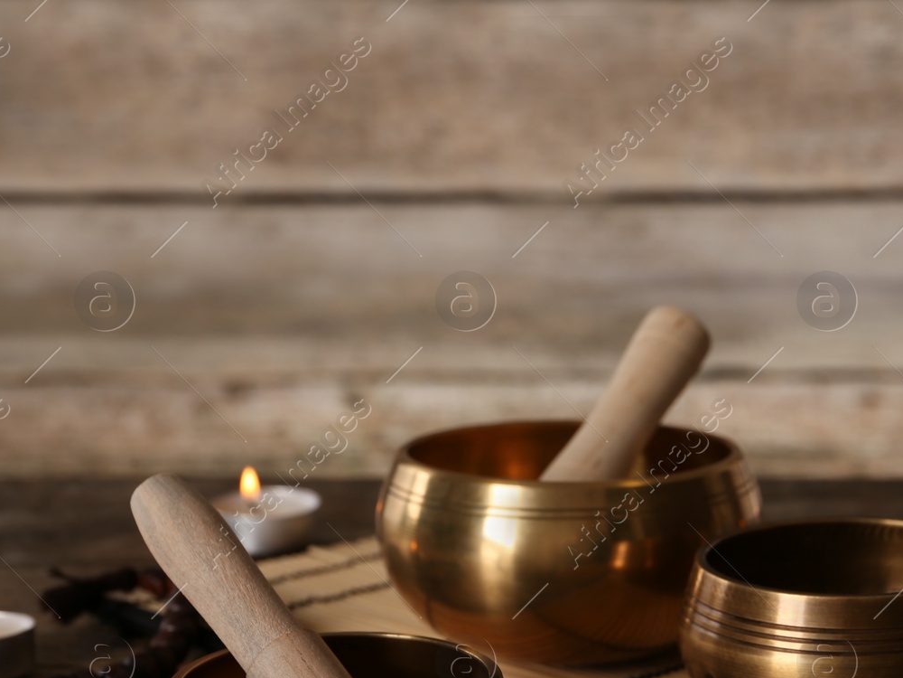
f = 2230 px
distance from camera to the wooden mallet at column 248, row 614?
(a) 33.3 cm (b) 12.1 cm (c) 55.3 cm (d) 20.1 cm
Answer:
c
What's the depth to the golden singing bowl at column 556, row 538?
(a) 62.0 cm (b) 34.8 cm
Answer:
a
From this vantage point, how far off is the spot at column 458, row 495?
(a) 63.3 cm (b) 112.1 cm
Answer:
a
